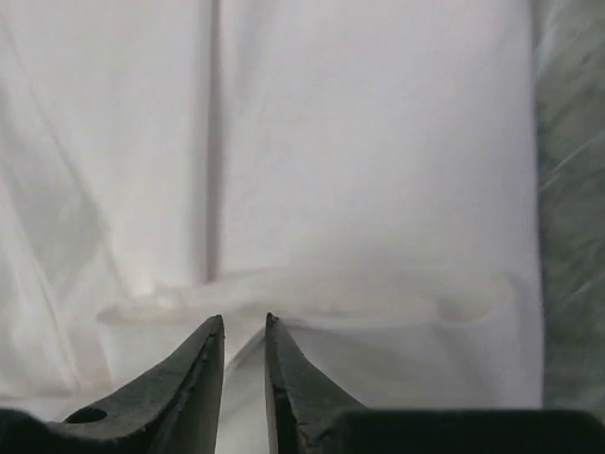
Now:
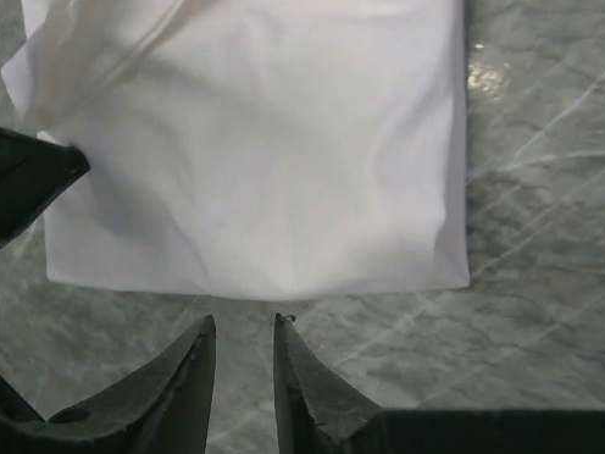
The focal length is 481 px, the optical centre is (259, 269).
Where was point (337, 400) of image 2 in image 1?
on the gripper
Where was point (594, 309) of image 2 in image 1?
out of view
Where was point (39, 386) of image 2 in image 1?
out of view
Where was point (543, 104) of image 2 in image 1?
out of view
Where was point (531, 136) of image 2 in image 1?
out of view
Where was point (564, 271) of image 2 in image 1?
out of view
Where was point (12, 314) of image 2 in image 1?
out of view
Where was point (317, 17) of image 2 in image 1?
out of view
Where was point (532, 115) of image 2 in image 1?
out of view
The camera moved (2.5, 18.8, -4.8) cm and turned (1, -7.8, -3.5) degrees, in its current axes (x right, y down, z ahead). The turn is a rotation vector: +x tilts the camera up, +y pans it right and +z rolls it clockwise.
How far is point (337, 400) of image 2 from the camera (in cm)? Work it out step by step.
Same point in image 1: it moves with the camera, so can't triangulate
Depth by eye ~ 8.3 cm
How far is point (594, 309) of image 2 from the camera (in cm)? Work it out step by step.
Same point in image 1: out of view, so can't triangulate
Depth by eye ~ 18.2 cm
